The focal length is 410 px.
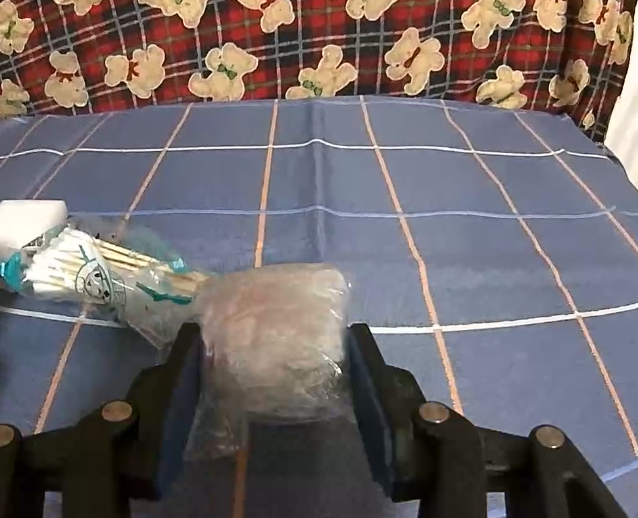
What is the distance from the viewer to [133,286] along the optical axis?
153 millimetres

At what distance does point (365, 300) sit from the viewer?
0.202 meters

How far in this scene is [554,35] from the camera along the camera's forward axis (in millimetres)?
357

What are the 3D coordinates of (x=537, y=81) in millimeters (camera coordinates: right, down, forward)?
(269, -203, 399)

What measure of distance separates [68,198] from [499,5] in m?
0.451

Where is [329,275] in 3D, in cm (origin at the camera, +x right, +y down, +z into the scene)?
(0.4, 0.5, 13.2)

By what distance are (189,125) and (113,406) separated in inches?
13.00

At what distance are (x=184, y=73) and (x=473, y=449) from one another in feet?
1.397

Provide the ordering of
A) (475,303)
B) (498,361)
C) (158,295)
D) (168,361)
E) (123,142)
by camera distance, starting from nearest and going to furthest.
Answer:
1. (168,361)
2. (158,295)
3. (498,361)
4. (475,303)
5. (123,142)

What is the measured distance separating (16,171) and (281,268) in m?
0.315

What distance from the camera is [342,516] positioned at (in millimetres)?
124

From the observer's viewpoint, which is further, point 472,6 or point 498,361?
point 472,6

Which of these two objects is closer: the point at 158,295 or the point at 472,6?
the point at 158,295

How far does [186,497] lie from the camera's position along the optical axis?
0.410 feet

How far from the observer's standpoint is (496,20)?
34.8cm

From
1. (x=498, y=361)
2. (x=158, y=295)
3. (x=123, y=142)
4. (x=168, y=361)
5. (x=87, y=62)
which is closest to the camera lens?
(x=168, y=361)

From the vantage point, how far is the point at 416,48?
1.222 ft

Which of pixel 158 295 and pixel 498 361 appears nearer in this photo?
pixel 158 295

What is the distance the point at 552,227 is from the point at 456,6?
0.251 meters

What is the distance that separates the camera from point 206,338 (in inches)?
4.39

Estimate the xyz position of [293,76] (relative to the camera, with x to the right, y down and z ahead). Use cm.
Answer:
(-2.4, -19.1, 39.5)

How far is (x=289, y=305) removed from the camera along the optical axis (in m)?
0.119
